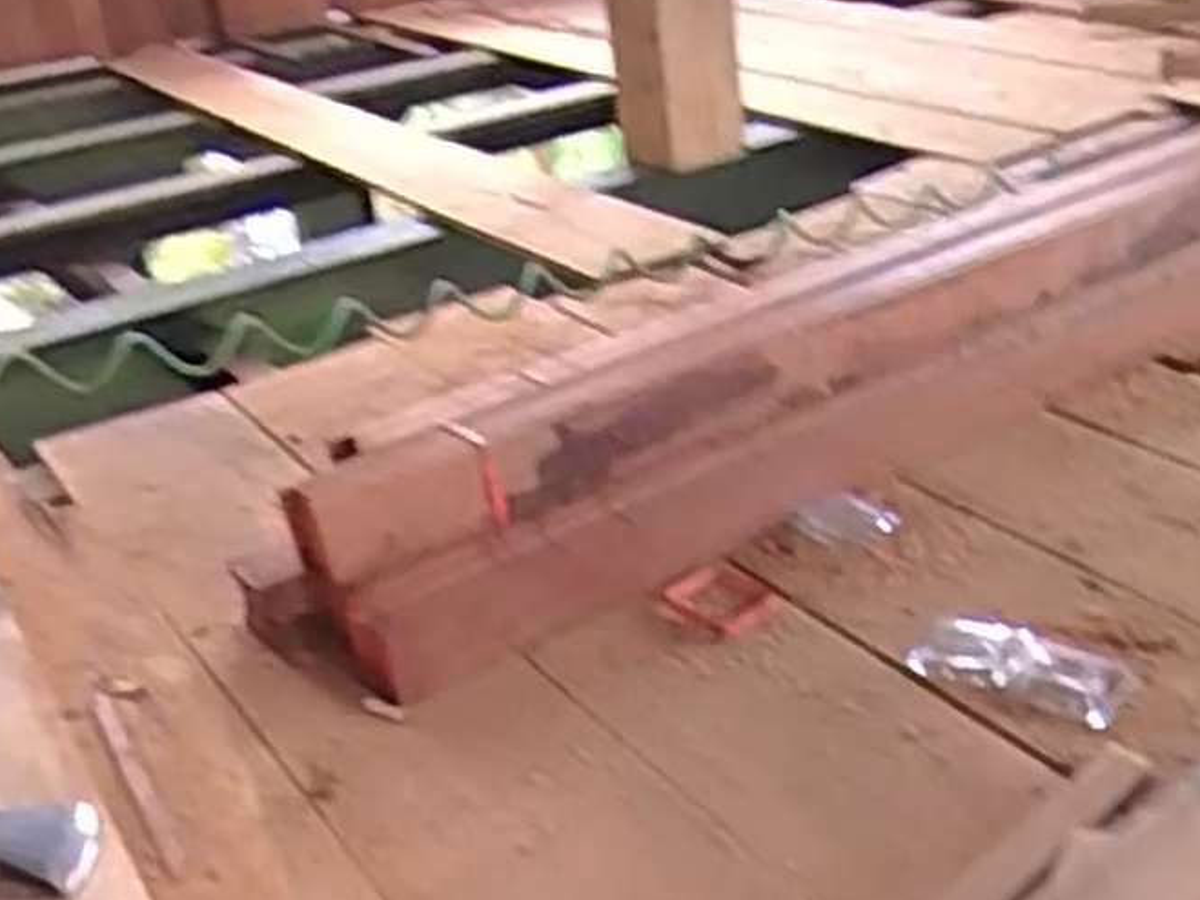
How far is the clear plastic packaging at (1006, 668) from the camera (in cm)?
101.4
